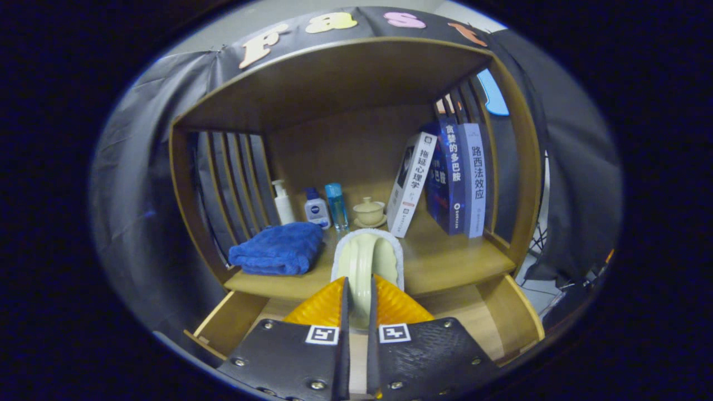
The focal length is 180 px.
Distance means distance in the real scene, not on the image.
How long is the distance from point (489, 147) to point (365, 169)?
345 millimetres

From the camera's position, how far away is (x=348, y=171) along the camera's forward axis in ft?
1.712

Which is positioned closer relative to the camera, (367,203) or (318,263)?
(318,263)

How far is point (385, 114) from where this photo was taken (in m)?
0.459

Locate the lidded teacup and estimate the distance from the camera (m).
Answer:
(369,211), 0.433 m

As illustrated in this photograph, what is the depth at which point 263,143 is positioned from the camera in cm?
48.8

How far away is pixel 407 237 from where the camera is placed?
382 mm

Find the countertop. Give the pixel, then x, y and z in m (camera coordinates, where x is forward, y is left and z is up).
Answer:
(445,262), at (0.271, -0.144, -0.104)

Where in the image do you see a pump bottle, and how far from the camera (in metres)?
[283, 203], 0.486 metres

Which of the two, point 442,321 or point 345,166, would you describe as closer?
point 442,321

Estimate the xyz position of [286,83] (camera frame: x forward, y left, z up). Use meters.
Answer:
(0.211, 0.121, 0.234)

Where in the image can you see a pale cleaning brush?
(365,259)

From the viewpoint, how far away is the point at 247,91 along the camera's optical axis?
189 mm

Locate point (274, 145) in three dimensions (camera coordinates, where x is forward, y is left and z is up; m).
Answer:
(0.509, 0.276, 0.232)

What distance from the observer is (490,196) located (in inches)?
10.84

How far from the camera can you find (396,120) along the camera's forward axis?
0.463 m

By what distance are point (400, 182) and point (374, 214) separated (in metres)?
0.107

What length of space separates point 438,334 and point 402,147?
51.4 centimetres

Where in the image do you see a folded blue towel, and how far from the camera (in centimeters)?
(278,249), 29.1 centimeters

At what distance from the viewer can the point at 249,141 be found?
0.420m

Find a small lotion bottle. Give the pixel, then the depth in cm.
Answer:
(316, 209), 48.5 cm

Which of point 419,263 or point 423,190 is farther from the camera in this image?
point 423,190

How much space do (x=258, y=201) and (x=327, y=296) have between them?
0.443 meters
